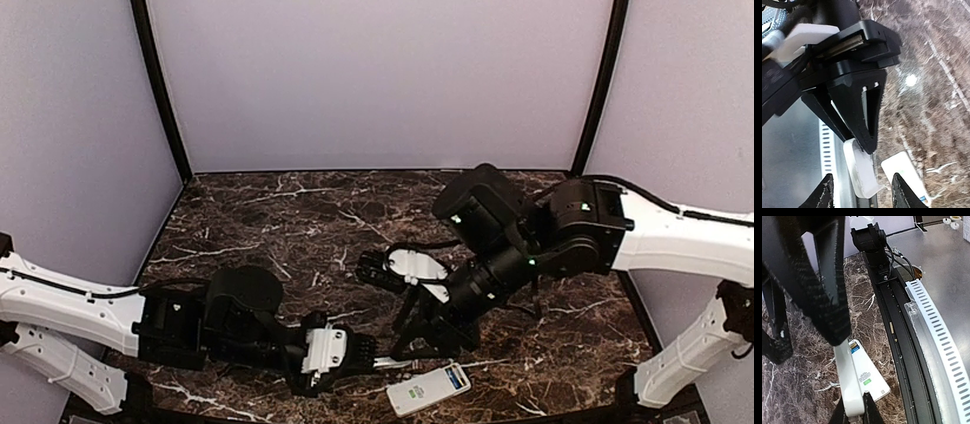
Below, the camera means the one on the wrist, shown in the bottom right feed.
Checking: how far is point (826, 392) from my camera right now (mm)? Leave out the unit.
278
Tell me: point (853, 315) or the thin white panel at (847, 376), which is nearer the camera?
thin white panel at (847, 376)
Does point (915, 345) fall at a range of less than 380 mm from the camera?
Yep
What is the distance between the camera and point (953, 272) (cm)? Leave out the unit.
35.6
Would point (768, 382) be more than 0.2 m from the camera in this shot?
Yep
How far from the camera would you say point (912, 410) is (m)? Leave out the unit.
0.217
